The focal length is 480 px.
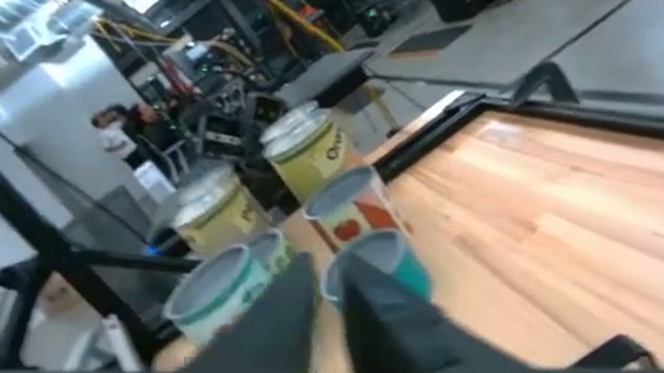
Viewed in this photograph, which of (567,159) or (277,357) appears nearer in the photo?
(277,357)

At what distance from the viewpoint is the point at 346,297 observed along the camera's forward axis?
3.93 inches

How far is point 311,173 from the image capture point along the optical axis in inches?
15.41

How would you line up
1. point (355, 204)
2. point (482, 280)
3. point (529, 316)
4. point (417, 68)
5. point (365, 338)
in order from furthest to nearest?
point (417, 68) > point (482, 280) > point (529, 316) > point (355, 204) > point (365, 338)

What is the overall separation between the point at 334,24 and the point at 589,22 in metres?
3.196

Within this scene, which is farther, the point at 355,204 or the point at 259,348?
the point at 355,204

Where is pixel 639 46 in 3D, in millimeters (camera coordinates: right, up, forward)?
(1571, 718, 2601)

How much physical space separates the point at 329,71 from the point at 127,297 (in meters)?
0.774

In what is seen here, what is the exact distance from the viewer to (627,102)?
2.248m

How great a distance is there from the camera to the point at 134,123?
471.1 centimetres

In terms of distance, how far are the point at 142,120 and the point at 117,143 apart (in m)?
0.349

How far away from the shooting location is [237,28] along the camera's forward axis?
114.1 centimetres

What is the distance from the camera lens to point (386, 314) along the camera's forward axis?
7.7cm

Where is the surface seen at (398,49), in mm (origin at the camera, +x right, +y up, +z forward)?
(758, 1603, 5699)

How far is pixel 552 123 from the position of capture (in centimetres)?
68.8

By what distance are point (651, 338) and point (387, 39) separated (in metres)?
6.075

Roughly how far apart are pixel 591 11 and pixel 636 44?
83.1 cm

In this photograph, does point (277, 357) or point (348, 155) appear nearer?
point (277, 357)

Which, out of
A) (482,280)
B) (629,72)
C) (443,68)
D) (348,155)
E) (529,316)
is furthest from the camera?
(443,68)

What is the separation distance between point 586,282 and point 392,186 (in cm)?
41.3

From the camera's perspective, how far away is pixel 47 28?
4642 mm

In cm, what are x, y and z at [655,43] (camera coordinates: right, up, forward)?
(161.0, 71.4, 254.1)

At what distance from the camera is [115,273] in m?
0.841
